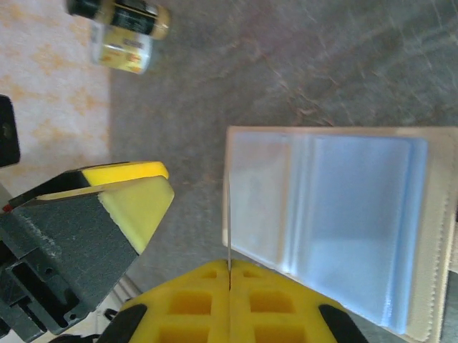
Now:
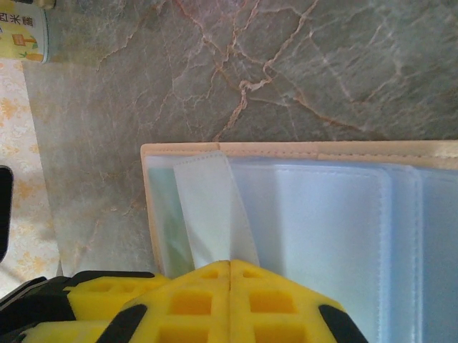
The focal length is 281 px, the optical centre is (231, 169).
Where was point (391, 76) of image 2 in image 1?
[368, 115]
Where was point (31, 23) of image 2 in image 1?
[141, 47]
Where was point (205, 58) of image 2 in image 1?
[278, 93]
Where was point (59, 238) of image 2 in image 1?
hidden
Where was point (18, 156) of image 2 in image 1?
[90, 141]
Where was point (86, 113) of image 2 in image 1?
[174, 114]
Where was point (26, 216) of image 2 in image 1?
hidden
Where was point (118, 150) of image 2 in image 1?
[199, 141]
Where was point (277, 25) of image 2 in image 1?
[321, 84]
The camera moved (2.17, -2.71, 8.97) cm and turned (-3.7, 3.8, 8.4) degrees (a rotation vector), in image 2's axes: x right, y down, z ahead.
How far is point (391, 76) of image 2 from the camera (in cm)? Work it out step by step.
In image 1: (368, 115)
Lens distortion: small
With the camera's turn undone = (368, 115) rotated by (3.7, -3.8, -8.4) degrees = (337, 80)
Parallax in x = 337 - 391 = -54 px
Pixels from centre = 337 - 231 = 106 px
Depth = (focal length * move right - pixels from centre * move ahead) / parallax = (281 * 2.17 - 106 * 8.97) / (-54) = (609.77 - 950.82) / (-54) = -341.05 / (-54) = 6.3 cm
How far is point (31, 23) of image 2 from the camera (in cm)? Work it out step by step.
In image 1: (141, 47)
Lens distortion: small
With the camera's turn undone = (141, 47) rotated by (3.7, -3.8, -8.4) degrees = (98, 38)
Parallax in x = 98 - 31 = 67 px
Pixels from centre = 98 - 231 = -133 px
Depth = (focal length * move right - pixels from centre * move ahead) / parallax = (281 * 2.17 - (-133) * 8.97) / 67 = (609.77 - (-1193.01)) / 67 = 1802.78 / 67 = 26.9 cm
